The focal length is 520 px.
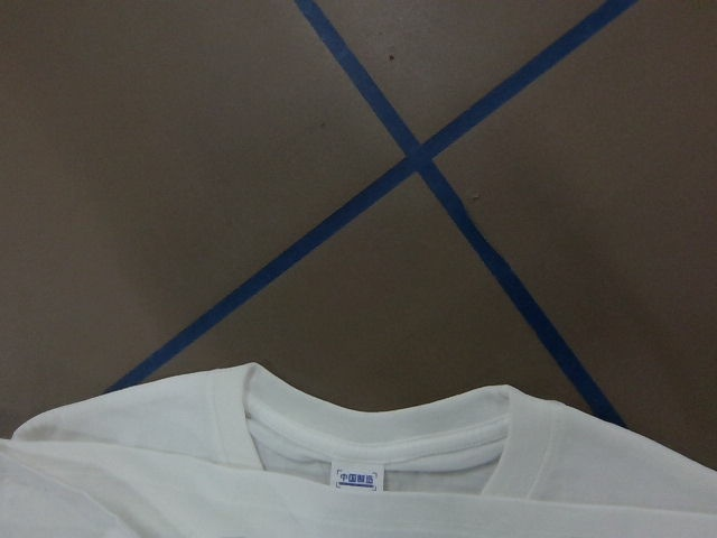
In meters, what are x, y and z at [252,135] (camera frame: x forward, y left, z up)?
(0.317, 0.066, 0.081)

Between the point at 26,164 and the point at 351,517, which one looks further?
the point at 26,164

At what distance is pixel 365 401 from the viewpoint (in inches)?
11.52

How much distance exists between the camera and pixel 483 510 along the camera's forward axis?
0.272 metres

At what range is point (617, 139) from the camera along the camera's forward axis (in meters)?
0.265

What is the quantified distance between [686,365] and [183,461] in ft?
0.933

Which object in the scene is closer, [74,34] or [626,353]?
[626,353]

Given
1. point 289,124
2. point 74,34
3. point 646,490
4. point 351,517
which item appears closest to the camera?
point 646,490

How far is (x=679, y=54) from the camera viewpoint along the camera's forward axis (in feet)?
0.851

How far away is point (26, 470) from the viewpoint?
0.346 meters

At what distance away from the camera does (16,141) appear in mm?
363

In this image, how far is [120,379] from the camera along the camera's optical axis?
13.10 inches

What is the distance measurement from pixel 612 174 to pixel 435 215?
0.092 meters

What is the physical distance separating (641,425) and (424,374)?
110 mm

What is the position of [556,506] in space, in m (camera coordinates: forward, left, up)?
(0.266, -0.101, -0.123)

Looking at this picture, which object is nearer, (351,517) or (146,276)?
(351,517)

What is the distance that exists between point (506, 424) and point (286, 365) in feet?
0.417

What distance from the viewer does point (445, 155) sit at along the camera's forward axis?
28.7 centimetres

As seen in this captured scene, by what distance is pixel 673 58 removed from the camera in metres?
0.260

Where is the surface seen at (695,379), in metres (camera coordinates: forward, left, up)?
(0.252, -0.164, -0.055)

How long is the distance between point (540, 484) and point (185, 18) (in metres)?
0.347

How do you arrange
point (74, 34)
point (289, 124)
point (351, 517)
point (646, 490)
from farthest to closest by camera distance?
point (74, 34)
point (289, 124)
point (351, 517)
point (646, 490)

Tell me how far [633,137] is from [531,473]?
180mm
